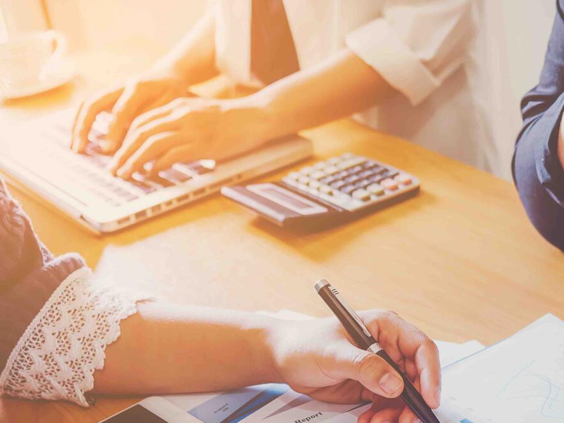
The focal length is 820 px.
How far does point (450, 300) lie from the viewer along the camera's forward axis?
0.86 m

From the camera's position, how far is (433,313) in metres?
0.84

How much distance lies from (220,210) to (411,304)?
1.21ft

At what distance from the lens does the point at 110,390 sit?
2.57 ft

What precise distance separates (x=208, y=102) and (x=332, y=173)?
0.86 feet

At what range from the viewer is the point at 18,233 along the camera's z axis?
833 millimetres

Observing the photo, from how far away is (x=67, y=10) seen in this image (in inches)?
89.0

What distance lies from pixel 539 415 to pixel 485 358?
3.9 inches

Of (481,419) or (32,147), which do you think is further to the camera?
(32,147)

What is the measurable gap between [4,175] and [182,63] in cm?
46

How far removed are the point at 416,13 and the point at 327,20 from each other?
0.71 feet

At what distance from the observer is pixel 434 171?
3.89 feet

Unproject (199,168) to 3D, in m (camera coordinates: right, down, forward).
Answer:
(-0.12, -0.06, 1.22)

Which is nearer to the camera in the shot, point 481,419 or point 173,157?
point 481,419

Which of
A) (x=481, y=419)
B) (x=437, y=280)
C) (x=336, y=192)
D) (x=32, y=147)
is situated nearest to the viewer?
(x=481, y=419)

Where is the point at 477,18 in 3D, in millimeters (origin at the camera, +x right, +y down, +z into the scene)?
(350, -342, 1446)

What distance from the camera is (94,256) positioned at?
3.45 ft

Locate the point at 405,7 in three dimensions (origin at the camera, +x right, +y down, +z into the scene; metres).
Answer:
(0.21, -0.35, 1.41)

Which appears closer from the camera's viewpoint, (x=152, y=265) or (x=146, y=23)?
(x=152, y=265)

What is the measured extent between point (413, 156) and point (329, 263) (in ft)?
1.13

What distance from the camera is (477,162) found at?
153 cm

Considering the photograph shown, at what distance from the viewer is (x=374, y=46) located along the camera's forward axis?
1389 mm

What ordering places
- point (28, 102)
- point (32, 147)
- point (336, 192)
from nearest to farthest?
1. point (336, 192)
2. point (32, 147)
3. point (28, 102)
